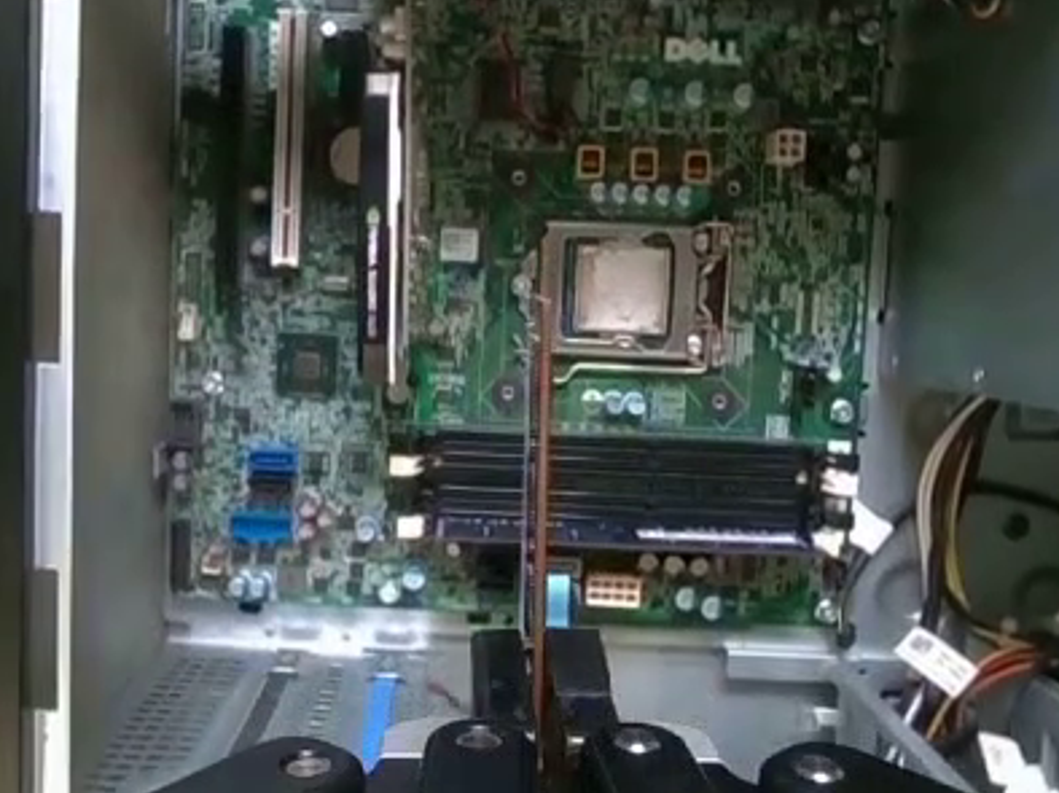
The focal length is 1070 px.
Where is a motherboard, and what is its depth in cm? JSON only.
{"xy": [630, 184], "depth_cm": 37.1}
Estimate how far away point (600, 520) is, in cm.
37.0
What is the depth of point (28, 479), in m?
0.227
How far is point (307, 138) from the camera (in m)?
0.364
